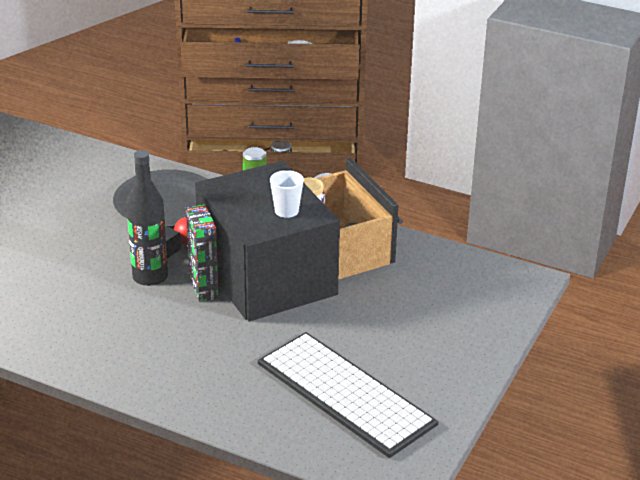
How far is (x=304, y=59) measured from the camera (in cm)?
435.8

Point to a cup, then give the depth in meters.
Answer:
(286, 192), 2.657 meters

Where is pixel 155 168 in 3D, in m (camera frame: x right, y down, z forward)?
(-0.394, -0.171, 3.204)

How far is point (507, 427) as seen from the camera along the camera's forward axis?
368.8cm

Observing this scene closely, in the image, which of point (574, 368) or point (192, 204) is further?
point (574, 368)

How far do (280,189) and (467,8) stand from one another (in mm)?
1837

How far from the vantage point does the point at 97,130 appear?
4.99 meters

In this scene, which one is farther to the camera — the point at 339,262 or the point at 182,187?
the point at 182,187

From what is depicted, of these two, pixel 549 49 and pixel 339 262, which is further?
pixel 549 49

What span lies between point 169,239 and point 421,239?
0.56 meters

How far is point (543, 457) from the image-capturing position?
11.787 feet

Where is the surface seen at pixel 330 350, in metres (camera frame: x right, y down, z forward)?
(0.021, 0.217, 2.628)

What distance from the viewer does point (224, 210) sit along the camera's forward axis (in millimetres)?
2719

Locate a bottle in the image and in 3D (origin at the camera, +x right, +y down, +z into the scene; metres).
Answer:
(146, 226), at (-0.355, -0.028, 2.732)

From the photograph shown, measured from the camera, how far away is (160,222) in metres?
2.75

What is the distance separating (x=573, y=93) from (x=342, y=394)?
1.76m

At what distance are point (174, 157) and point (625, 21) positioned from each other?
1.72 m

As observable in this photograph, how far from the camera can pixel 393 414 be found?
2475mm

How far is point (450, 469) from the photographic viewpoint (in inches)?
93.74
